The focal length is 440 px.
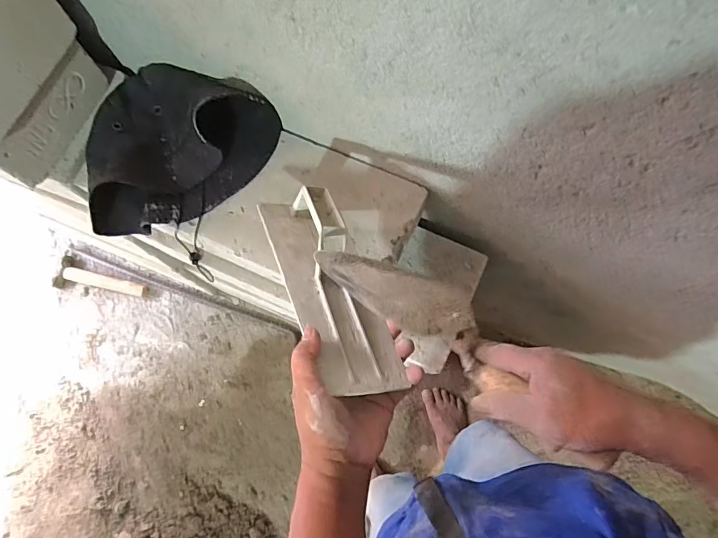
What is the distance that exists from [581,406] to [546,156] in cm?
25.3

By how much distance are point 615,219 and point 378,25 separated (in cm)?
33.7

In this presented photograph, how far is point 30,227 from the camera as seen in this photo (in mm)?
1567

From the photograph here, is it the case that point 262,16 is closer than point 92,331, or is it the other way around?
point 262,16

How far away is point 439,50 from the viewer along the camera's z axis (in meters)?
0.384

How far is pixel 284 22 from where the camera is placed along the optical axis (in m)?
0.441

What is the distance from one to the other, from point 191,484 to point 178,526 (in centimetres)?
9.8

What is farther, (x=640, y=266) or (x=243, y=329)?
(x=243, y=329)

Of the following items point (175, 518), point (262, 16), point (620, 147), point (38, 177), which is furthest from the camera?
point (175, 518)

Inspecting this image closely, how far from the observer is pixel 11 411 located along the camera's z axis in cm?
129.1

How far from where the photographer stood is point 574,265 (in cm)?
65.4

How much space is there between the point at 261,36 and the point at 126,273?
1.072 m

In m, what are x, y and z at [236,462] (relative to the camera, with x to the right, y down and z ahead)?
(-0.331, 0.526, 1.193)

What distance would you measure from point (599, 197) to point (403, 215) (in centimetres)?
23.9

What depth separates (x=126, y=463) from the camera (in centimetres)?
119.6

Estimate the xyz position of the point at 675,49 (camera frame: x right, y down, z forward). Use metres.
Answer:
(0.211, -0.147, 0.293)

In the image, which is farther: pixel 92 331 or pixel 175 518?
pixel 92 331

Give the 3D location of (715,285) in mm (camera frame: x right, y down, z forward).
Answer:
(436, 20, 538)

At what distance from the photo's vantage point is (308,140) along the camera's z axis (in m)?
0.644

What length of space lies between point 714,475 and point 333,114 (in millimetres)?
503

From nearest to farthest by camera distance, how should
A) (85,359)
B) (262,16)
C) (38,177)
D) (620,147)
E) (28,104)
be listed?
1. (620,147)
2. (262,16)
3. (28,104)
4. (38,177)
5. (85,359)

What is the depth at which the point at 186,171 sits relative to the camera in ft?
2.052

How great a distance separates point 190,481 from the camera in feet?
3.862
